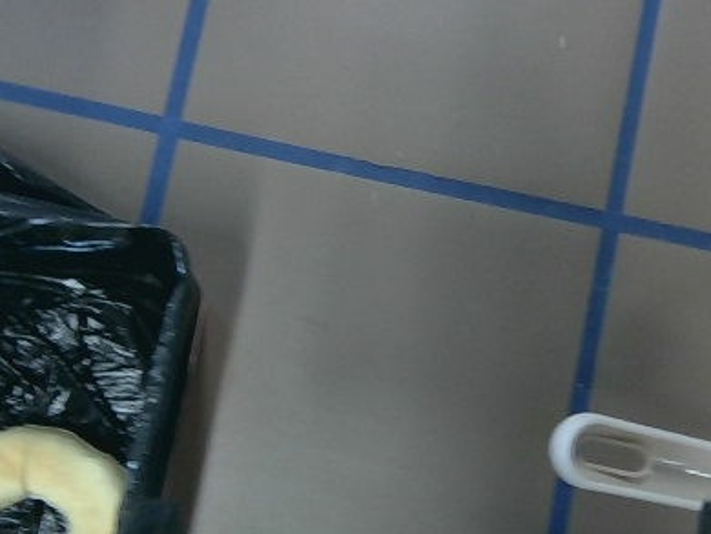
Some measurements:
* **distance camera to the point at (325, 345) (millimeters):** 437
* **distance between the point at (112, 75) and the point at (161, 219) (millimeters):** 84
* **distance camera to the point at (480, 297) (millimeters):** 448
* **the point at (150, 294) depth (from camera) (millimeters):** 427
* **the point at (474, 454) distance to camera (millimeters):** 429
